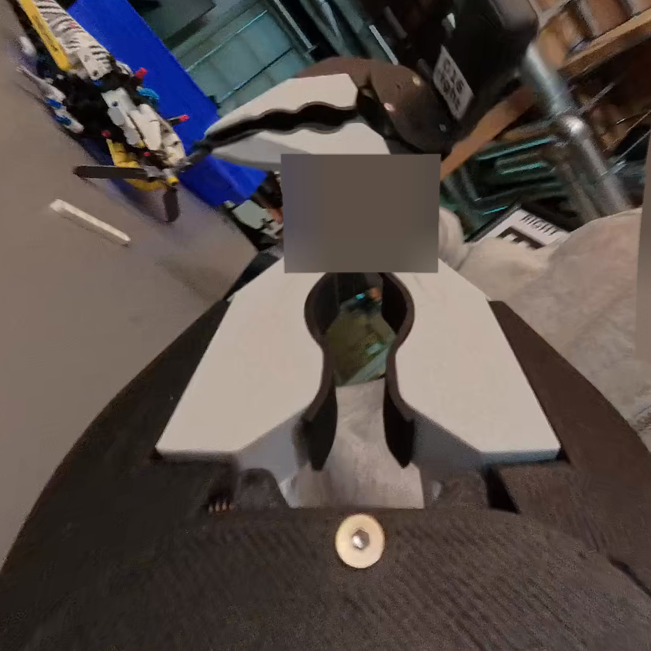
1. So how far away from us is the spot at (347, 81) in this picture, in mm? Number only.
234
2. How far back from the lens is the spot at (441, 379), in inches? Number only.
3.0
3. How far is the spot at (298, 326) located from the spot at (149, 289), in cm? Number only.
17.5
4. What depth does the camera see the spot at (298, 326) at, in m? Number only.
0.090
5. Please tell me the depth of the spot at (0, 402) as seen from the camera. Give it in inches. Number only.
4.5
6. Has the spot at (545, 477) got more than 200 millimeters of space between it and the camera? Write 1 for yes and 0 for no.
0
